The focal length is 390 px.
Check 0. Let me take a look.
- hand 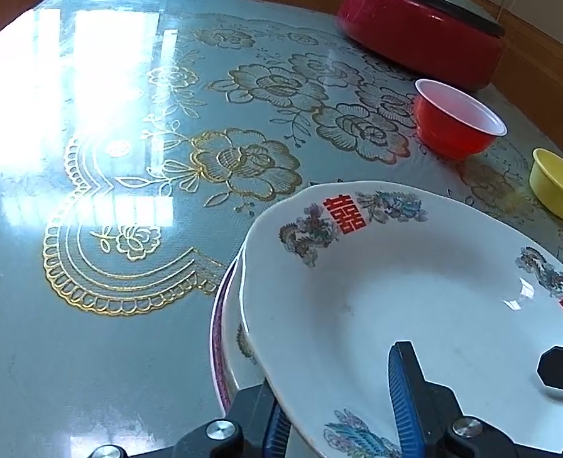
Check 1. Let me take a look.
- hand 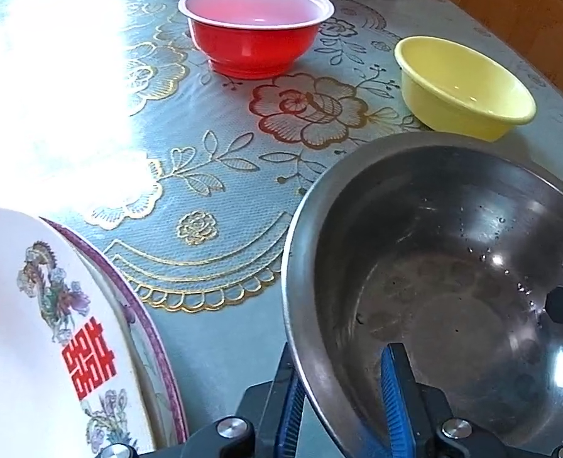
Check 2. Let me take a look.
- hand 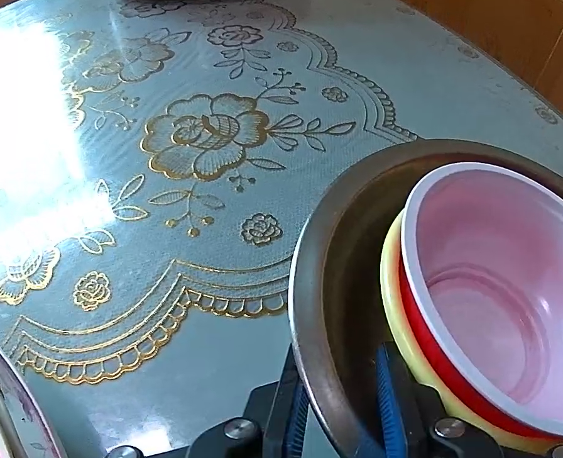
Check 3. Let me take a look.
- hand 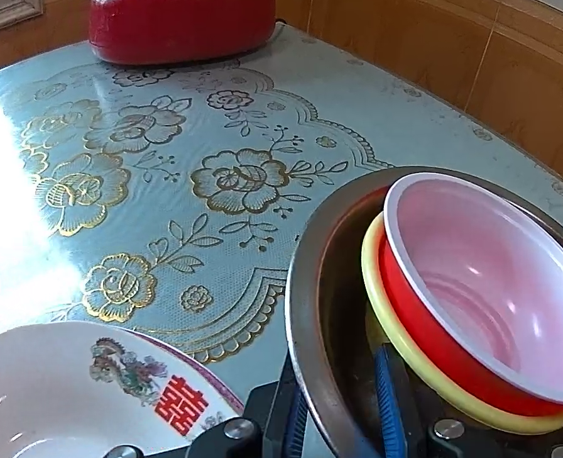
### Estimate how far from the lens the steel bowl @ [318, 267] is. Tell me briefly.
0.126m from the camera.

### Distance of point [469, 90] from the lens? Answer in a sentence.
It's about 1.124m away.

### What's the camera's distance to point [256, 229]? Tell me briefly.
Estimated at 0.297m.

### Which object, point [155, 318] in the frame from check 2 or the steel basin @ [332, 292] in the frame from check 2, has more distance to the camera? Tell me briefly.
point [155, 318] in the frame from check 2

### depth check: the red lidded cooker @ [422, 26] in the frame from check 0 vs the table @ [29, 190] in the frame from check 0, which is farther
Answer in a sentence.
It would be the red lidded cooker.

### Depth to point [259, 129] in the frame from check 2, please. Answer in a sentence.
I'd say 0.260m.

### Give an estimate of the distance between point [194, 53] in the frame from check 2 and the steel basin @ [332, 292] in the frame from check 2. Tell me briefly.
Straight line: 0.297m.

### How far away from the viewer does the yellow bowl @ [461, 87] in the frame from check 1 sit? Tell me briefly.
0.299m, roughly.

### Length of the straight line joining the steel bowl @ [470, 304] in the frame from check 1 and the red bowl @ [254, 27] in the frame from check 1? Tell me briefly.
Around 0.213m, point to point.

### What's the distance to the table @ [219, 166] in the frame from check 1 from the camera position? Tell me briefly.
Approximately 0.228m.

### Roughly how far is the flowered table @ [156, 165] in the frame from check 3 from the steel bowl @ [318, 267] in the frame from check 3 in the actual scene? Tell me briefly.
Close to 0.273m.

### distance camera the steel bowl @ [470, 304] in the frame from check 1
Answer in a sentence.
It's about 0.173m away.

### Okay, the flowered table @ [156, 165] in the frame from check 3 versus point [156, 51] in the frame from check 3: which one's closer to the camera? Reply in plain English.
Should be the flowered table @ [156, 165] in the frame from check 3.

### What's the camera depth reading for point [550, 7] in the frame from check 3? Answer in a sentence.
It's 0.766m away.

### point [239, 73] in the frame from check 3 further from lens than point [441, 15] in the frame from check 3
no

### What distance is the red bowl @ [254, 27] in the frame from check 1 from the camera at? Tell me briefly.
Maybe 0.230m.

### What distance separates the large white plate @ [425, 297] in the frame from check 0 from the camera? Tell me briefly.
0.175m.

